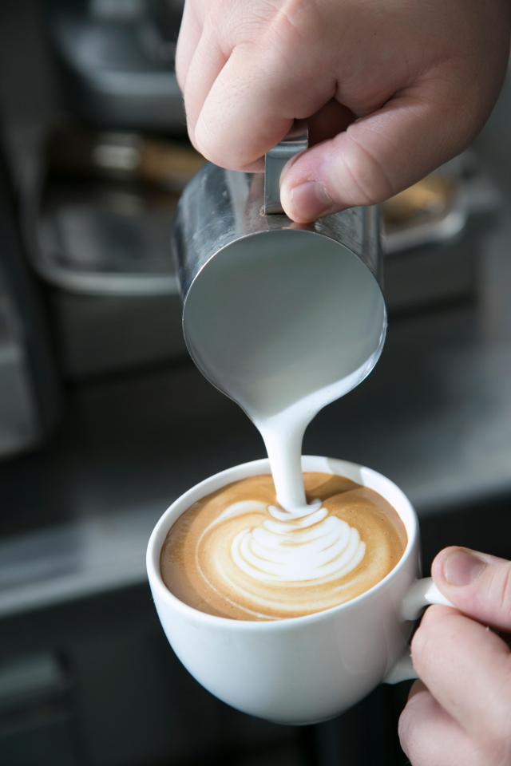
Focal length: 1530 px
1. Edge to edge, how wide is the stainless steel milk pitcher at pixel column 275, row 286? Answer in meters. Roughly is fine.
0.08
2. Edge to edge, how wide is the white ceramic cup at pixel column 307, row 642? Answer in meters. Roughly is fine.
0.10
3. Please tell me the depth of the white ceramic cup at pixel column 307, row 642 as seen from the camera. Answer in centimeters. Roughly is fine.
53
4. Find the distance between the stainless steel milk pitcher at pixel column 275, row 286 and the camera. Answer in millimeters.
573
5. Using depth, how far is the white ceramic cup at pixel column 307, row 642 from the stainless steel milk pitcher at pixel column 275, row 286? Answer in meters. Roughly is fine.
0.13
